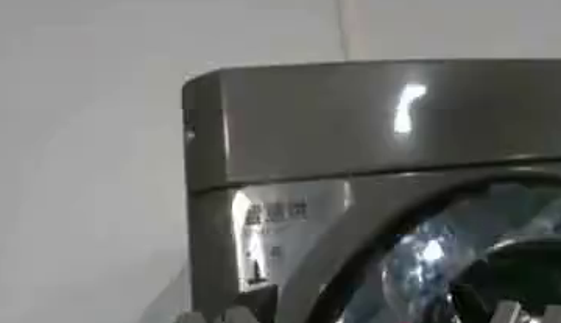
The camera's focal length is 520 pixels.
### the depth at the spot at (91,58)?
Depth: 138.3 cm.

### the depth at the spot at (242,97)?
Depth: 55.6 cm.

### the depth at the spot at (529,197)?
Depth: 54.1 cm.

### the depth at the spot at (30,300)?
Depth: 116.0 cm.

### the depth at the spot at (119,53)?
Depth: 139.6 cm.

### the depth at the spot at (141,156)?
Depth: 130.5 cm.

